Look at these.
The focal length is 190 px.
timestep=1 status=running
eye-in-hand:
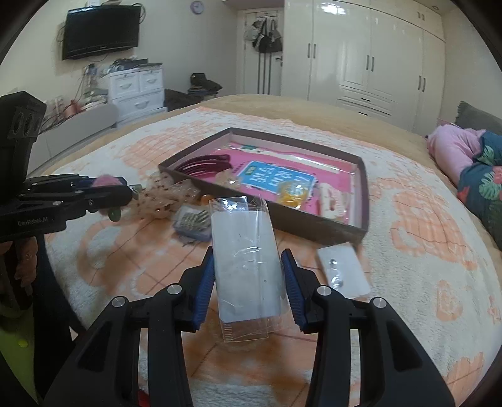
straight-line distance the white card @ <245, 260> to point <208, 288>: 2.9 centimetres
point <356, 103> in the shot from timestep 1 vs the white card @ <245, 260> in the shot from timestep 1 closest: The white card @ <245, 260> in the shot from timestep 1
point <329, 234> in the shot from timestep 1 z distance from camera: 19.5 centimetres
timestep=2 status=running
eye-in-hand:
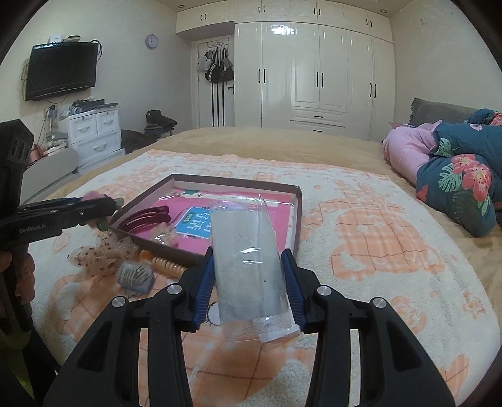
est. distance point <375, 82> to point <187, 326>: 308.7 centimetres
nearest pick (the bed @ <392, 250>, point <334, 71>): The bed @ <392, 250>
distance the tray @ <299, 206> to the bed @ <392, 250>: 18.5 centimetres
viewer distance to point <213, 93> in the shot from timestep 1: 215.3 centimetres
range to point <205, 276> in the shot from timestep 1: 8.9 centimetres
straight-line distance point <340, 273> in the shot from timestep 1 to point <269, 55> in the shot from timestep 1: 347.0 centimetres
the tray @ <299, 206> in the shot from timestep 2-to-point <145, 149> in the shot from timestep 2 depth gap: 63.9 centimetres
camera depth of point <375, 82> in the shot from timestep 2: 184.7 centimetres
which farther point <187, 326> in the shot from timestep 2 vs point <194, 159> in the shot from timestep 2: Point <194, 159> in the shot from timestep 2
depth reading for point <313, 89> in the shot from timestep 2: 216.0 centimetres
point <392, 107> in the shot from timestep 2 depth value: 193.2 centimetres
